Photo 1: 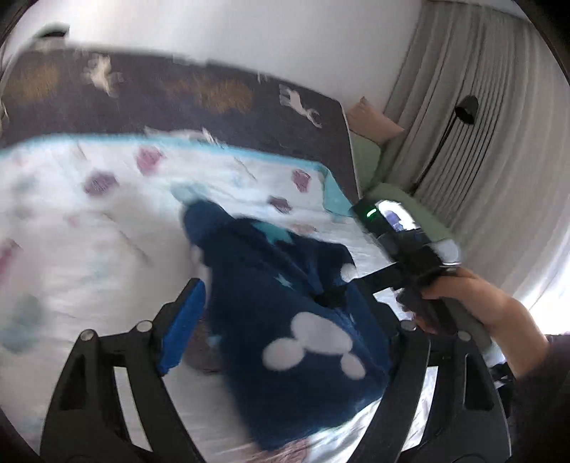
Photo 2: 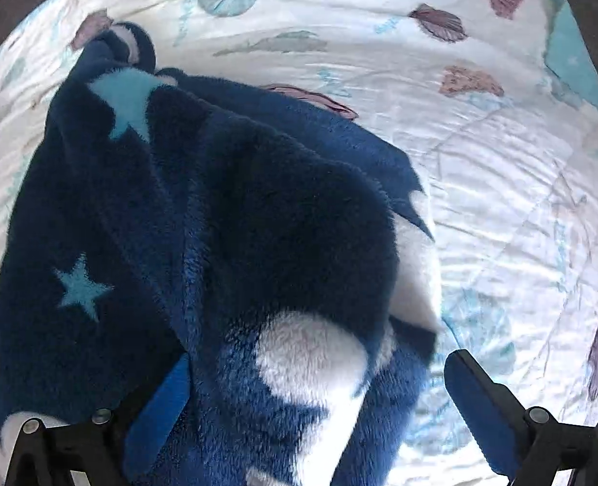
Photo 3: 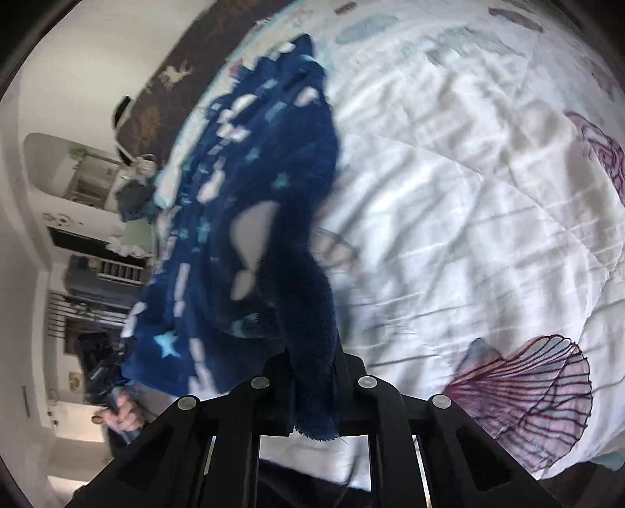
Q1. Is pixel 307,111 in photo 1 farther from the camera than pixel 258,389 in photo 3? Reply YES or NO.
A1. YES

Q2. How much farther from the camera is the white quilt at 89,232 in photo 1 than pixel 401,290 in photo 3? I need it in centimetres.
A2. 17.0 cm

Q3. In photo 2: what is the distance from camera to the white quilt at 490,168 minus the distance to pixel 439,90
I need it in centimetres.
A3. -4.2 cm

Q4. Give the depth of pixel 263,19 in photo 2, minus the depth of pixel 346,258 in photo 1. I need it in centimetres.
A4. 4.5 cm

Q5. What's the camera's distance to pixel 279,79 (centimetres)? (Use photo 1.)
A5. 97.9 cm

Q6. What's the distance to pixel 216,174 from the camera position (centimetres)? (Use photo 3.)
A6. 30.7 cm

